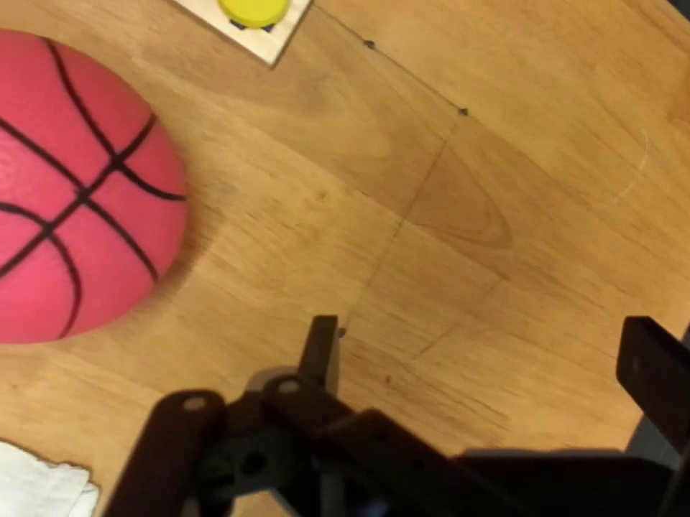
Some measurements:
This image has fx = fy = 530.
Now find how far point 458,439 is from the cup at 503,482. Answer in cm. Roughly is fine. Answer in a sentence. I can't see the cup here.
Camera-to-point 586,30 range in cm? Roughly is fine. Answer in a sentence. The camera sees point 586,30 at a depth of 33cm.
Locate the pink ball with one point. 51,185
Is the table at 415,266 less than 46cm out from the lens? Yes
